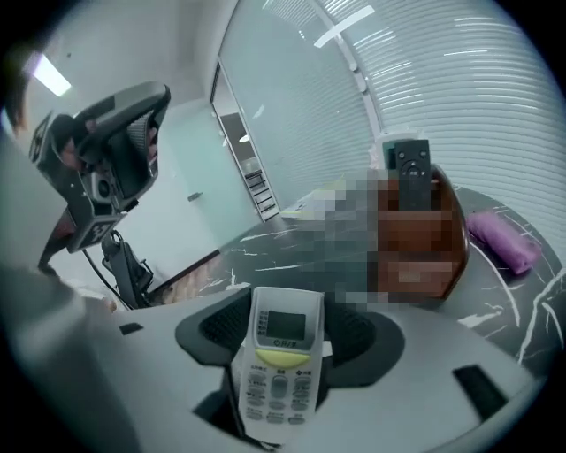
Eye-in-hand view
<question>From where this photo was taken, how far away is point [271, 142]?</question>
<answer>Close to 99.4 cm.</answer>
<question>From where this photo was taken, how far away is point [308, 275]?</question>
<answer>Close to 21.6 cm.</answer>
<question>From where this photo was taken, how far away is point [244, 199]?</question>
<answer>Close to 215.6 cm.</answer>
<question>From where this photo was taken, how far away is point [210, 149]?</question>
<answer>Close to 171.8 cm.</answer>
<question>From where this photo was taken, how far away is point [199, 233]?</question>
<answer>Close to 188.4 cm.</answer>
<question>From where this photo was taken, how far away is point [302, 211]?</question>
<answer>Close to 45.5 cm.</answer>
